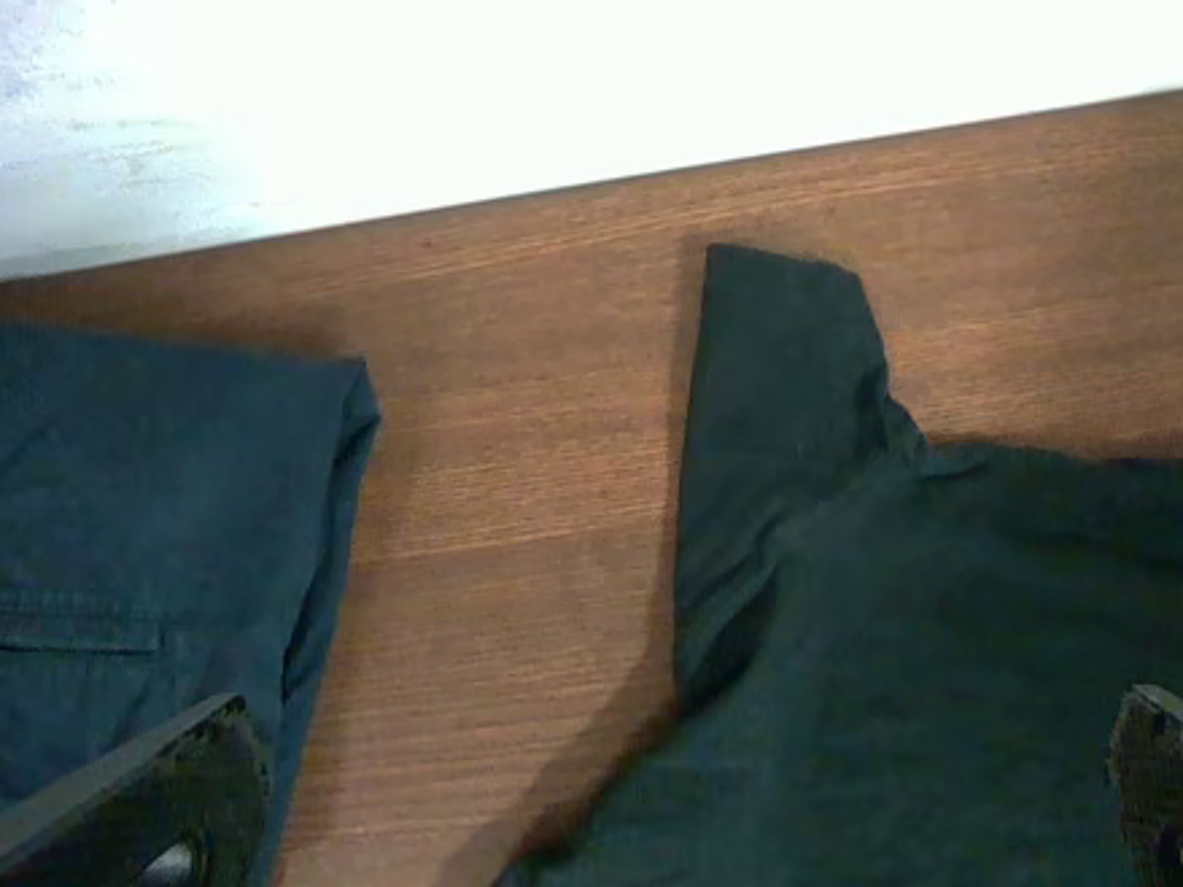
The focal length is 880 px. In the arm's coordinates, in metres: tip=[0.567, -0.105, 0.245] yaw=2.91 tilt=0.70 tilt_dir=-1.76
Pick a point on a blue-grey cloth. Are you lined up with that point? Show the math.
Blue-grey cloth: at (92, 483)
Going straight down, the gripper lands at: (710, 669)
Offset right in the image ≈ -0.224 m
Offset up in the image ≈ 0.063 m
Image right, in the arm's axes = (cos(yaw), sin(yaw)) = (cos(2.91), sin(2.91)) = (-0.973, 0.230)
Image up, in the arm's axes = (-sin(yaw), cos(yaw)) = (-0.230, -0.973)
Move = offset right × image right + offset up × image up = -0.224 × (-0.973, 0.230) + 0.063 × (-0.230, -0.973) = (0.203, -0.113) m
New position = tip + move = (0.567, -0.105) + (0.203, -0.113) = (0.770, -0.218) m
Length of the move = √(0.203² + (-0.113)²) = 0.232 m
Lined up (within 0.02 m)? 0.232 ≥ 0.02, so no
